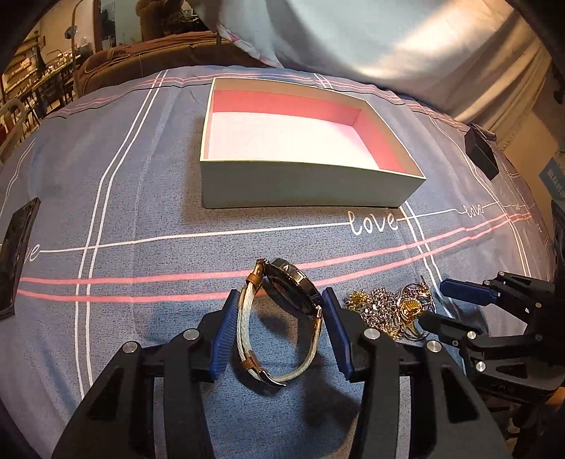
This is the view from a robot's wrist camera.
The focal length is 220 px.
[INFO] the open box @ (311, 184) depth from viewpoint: 15.8 cm
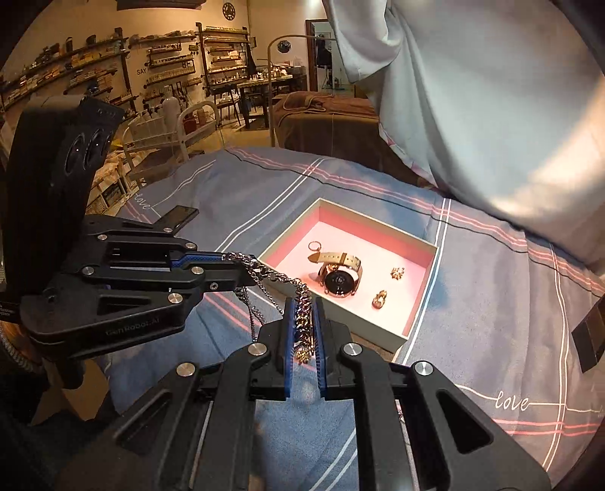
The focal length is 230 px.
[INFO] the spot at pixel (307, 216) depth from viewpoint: 35.7 cm
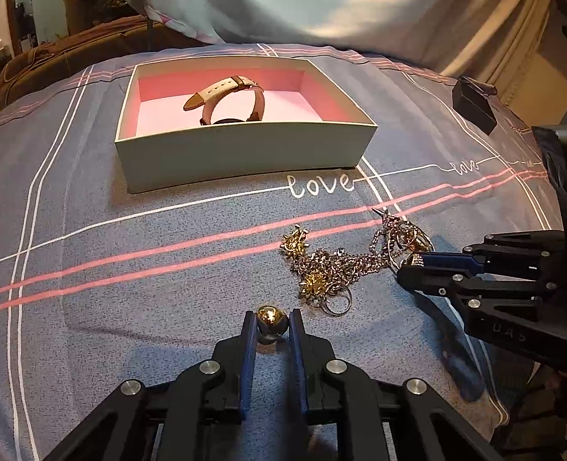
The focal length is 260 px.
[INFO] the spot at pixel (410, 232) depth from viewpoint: 20.5 cm
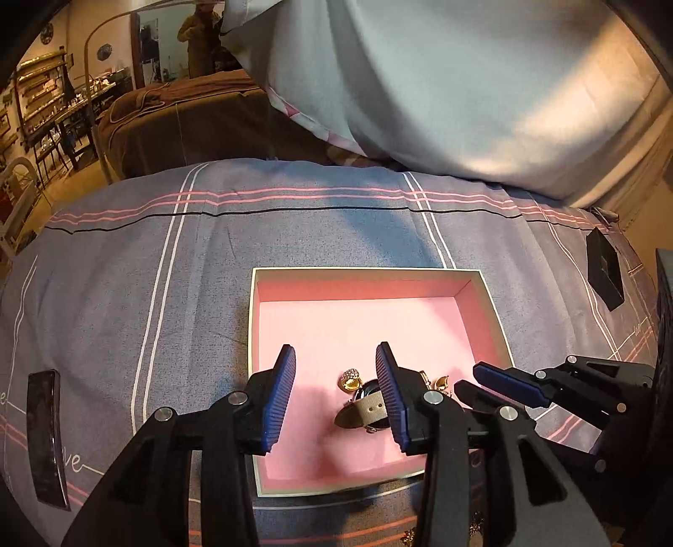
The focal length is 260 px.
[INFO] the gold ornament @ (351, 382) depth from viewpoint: 18.7 cm
